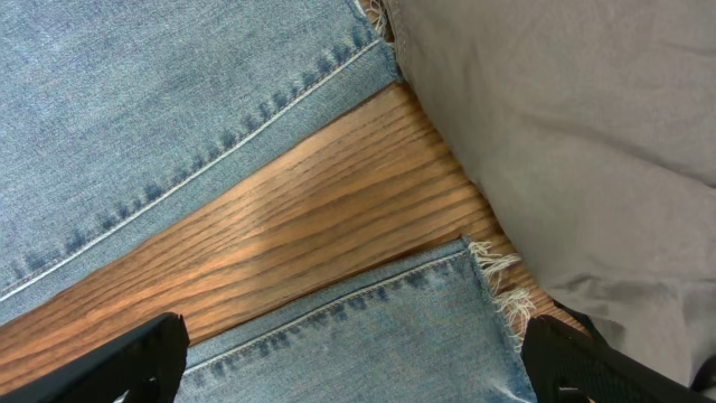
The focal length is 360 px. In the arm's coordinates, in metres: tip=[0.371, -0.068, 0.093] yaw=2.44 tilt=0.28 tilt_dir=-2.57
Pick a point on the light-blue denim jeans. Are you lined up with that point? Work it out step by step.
Light-blue denim jeans: pixel (398, 336)
Spot straight below the gripper: (340, 235)
Gap right in the image ≈ 0.033 m
Gap up in the image ≈ -0.059 m
Image right, in the arm's axes = (cos(yaw), sin(yaw)) = (cos(2.44), sin(2.44)) = (-0.764, 0.645)
Image up, in the arm's axes = (-sin(yaw), cos(yaw)) = (-0.645, -0.764)
Move = gap right · image right + gap up · image up = 0.033 · (-0.764, 0.645) + (-0.059) · (-0.645, -0.764) = (0.013, 0.066) m
New position = tip + move = (0.371, -0.068) + (0.013, 0.066) = (0.384, -0.002) m
Length of the move = √(0.013² + 0.066²) = 0.067 m
Lined up (within 0.02 m)? 0.067 ≥ 0.02, so no
